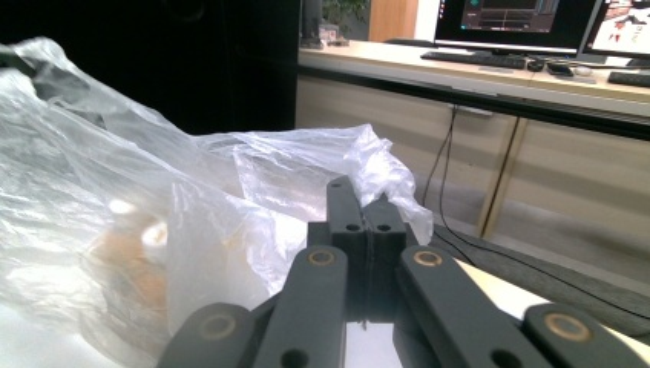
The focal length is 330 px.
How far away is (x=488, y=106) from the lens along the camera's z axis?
3.151 ft

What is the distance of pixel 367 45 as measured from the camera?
77.49 inches

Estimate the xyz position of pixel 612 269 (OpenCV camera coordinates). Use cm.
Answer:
(125.6, 37.4, 144.3)

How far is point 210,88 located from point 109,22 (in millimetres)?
506

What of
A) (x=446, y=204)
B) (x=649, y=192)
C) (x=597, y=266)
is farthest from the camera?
(x=446, y=204)

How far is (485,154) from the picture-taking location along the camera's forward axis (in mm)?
1418

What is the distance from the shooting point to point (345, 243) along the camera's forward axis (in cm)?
8.1

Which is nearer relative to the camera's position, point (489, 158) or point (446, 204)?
point (489, 158)

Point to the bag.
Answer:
(144, 230)

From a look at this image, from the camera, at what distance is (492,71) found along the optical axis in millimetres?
1332

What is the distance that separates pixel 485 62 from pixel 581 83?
0.395 meters

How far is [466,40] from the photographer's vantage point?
5.347 ft

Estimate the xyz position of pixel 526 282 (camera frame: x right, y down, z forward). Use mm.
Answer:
(831, 409, 1361)

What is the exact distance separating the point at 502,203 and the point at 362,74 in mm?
851

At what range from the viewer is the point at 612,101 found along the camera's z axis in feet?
3.510

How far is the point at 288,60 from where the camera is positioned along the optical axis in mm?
1422

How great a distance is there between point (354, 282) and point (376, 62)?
155.4 cm

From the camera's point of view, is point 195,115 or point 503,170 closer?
point 503,170
